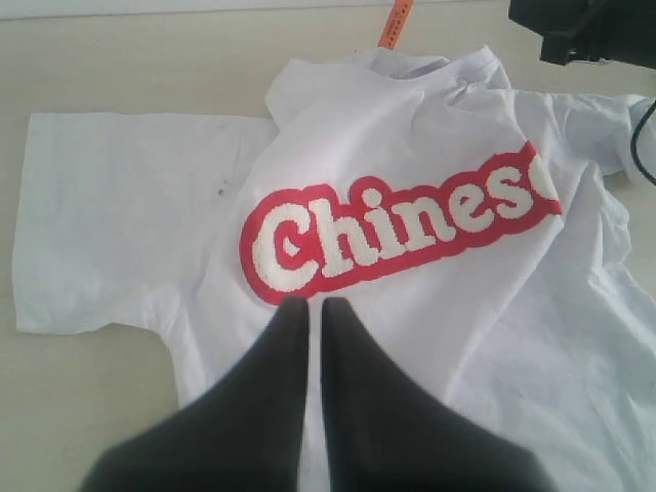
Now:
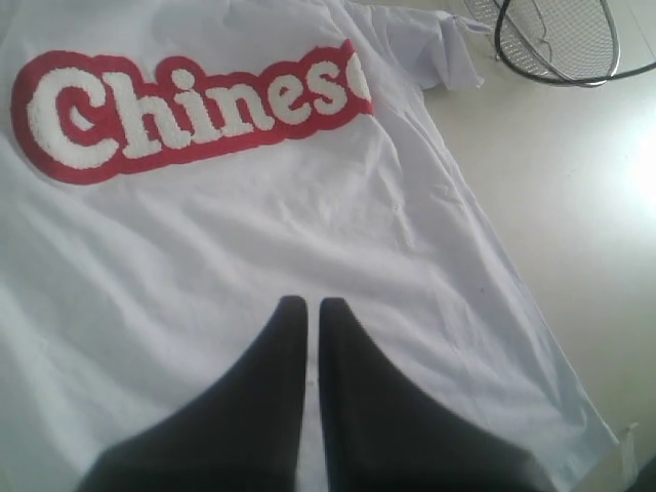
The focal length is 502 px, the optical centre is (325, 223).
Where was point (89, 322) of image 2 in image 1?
hidden
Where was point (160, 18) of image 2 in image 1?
[353, 144]
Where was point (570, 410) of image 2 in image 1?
out of view
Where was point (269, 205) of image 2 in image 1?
[452, 319]
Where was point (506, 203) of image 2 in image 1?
out of view
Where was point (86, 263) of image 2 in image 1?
hidden
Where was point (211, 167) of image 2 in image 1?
[398, 282]
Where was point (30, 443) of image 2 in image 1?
out of view
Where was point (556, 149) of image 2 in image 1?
out of view
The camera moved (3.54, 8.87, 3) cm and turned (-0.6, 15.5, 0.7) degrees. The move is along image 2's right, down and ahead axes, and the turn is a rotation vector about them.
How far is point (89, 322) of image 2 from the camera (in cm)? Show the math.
Match in image 1: hidden, so can't triangulate
Depth by eye ≈ 33.3 cm
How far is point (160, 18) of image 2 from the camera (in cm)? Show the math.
Match in image 1: (353, 144)
Lens distortion: small
With the camera's turn undone = (353, 144) rotated by (0.6, -15.5, -0.7) degrees = (214, 137)
Parallax in y = 137 - 18 = 119 px
Pixels from centre = 137 - 223 = -86 px
Depth = (focal length · move down - pixels from centre · move ahead) / parallax = (502 · 8.87 - (-86) · 3) / 119 = (4452.74 - (-258)) / 119 = 4710.74 / 119 = 39.6 cm
